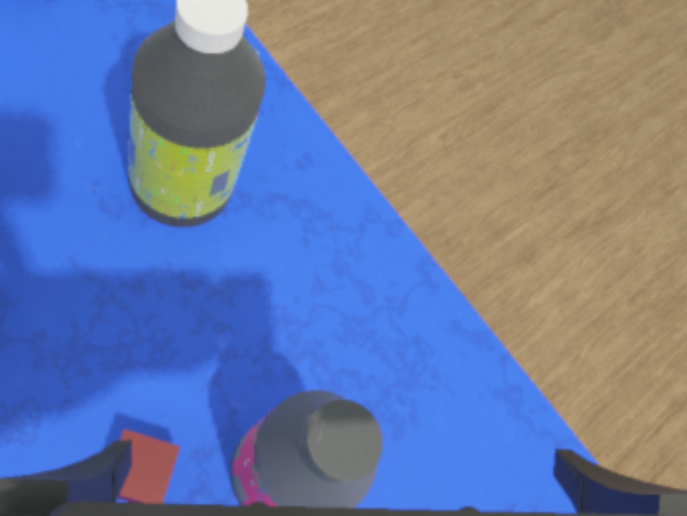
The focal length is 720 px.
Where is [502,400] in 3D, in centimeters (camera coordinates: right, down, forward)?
(9.3, 8.4, 44.8)

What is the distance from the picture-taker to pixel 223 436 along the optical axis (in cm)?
39.1

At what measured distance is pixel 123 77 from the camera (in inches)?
17.85

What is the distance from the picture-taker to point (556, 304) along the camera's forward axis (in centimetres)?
135.2

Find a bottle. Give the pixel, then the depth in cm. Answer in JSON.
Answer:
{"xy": [308, 453], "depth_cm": 27.7}

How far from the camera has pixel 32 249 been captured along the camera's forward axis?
15.61 inches

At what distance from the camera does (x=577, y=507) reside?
16.2cm

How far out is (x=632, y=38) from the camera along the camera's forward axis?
66.03 inches

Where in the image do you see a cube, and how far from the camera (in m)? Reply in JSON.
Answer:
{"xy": [148, 469], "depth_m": 0.347}

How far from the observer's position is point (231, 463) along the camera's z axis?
382 millimetres

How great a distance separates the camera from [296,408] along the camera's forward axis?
307 mm

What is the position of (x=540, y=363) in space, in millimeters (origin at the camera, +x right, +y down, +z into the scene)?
(335, 179, 1298)
